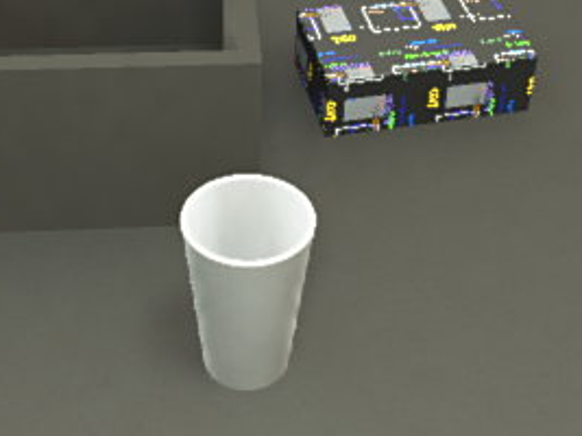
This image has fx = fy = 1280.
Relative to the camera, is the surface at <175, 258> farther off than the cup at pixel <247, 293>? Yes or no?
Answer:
yes
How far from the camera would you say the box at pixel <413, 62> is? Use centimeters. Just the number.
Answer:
84
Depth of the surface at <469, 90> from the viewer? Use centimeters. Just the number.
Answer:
85
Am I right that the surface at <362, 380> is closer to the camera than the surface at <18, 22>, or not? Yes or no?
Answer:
yes
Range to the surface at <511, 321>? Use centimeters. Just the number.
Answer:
73
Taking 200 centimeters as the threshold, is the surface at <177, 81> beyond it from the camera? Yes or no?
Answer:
no
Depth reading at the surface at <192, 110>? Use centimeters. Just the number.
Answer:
72
